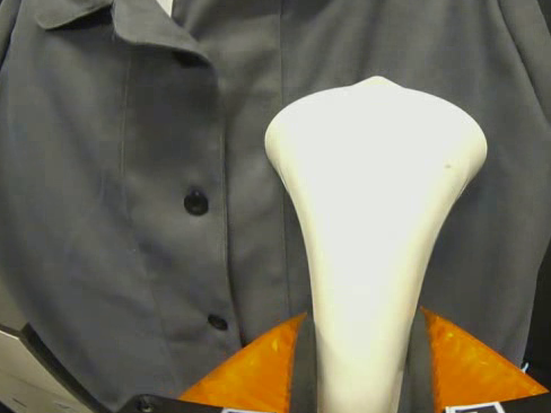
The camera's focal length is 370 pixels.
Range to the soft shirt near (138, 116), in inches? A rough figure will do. 9 in
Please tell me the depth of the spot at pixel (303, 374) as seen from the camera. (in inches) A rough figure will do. 4 in
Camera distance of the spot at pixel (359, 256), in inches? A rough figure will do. 5 in
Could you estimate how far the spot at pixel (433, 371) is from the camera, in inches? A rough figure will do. 4 in
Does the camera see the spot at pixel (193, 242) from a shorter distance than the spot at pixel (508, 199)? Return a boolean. false
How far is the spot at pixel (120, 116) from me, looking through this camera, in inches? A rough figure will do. 9 in
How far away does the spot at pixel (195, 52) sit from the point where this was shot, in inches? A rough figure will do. 8 in
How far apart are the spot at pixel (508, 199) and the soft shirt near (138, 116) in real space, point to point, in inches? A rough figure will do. 10 in
